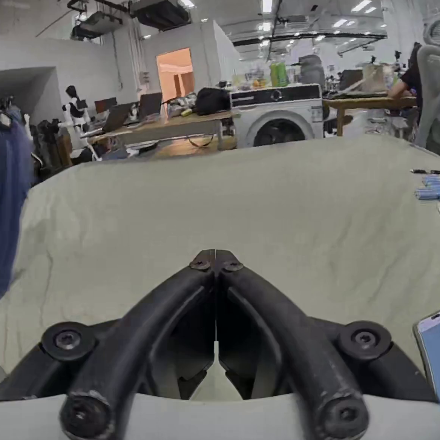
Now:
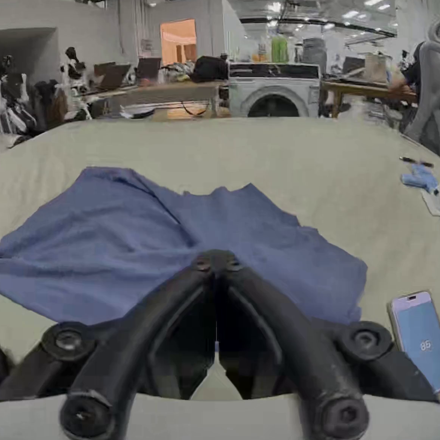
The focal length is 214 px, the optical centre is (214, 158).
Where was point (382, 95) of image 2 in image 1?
[384, 103]
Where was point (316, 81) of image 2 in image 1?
[318, 100]
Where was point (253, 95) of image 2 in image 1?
[257, 122]
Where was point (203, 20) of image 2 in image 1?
[197, 48]
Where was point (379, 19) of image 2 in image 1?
[367, 23]
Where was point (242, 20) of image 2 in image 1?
[235, 43]
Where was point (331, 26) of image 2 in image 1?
[322, 38]
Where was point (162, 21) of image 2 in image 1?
[157, 52]
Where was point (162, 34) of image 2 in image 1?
[159, 66]
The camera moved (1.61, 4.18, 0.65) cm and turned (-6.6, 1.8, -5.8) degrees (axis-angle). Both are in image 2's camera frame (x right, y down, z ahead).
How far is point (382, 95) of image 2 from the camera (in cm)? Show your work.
In image 1: (384, 103)
Lens distortion: too large to triangulate
Depth ≈ 106.7 cm
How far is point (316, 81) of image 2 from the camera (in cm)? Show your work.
In image 1: (318, 100)
Lens distortion: too large to triangulate
Depth ≈ 119.1 cm
